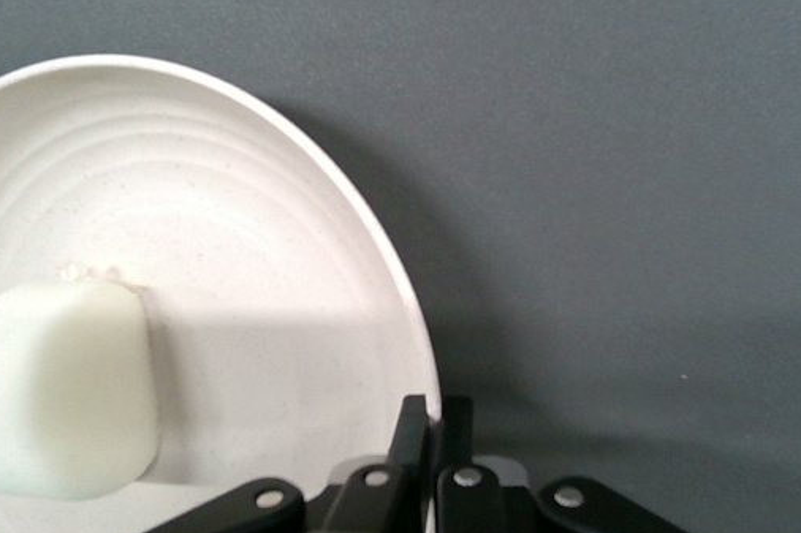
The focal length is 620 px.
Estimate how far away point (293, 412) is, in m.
0.178
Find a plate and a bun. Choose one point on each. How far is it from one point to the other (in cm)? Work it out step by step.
Plate: pixel (241, 207), depth: about 17.0 cm
Bun: pixel (57, 389), depth: about 15.5 cm
Offset across the image: about 6.3 cm
Depth offset = 17.0 - 15.5 = 1.5 cm
Total distance = sqrt(offset across the image^2 + depth offset^2) = sqrt(6.3^2 + 1.5^2) = 6.5 cm
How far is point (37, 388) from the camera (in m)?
0.152
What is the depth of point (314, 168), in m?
0.158
